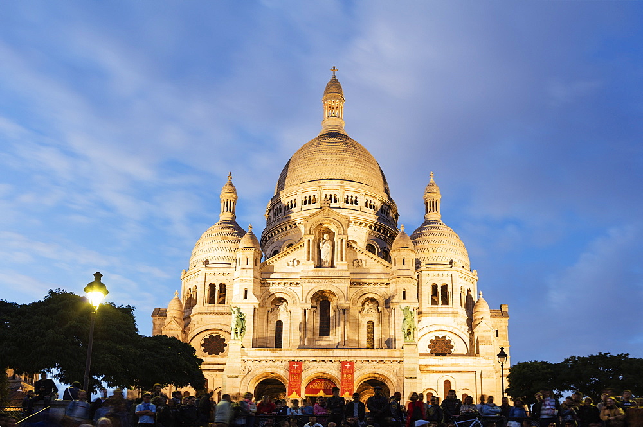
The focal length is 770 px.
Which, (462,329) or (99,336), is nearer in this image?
(99,336)

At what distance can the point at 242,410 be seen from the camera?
23.8 metres

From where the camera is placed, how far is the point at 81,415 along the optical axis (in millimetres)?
22422

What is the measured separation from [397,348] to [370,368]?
352 centimetres

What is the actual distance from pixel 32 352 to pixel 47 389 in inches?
775

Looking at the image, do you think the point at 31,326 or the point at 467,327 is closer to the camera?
the point at 31,326

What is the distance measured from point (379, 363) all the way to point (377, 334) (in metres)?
5.81

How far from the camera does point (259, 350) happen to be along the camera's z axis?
5962cm

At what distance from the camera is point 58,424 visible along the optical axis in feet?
67.4

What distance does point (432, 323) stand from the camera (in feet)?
248

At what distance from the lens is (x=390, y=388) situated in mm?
58531

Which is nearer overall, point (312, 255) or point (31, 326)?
point (31, 326)

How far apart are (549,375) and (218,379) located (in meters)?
30.1

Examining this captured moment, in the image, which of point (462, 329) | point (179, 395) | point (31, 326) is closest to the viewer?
point (179, 395)

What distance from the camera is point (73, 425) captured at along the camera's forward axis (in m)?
21.1

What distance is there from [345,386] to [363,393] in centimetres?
571

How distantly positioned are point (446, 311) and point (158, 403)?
54.8m

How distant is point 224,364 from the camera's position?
72125 millimetres

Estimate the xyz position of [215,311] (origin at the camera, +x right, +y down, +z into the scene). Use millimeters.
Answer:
(-10649, 9844, 77250)

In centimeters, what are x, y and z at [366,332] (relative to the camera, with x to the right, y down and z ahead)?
(382, 1007, 6500)

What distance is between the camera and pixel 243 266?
65.8 m

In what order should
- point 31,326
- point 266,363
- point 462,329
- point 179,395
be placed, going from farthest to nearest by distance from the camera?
point 462,329
point 266,363
point 31,326
point 179,395

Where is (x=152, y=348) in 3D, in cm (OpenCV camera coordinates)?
(-1206, 969, 5516)
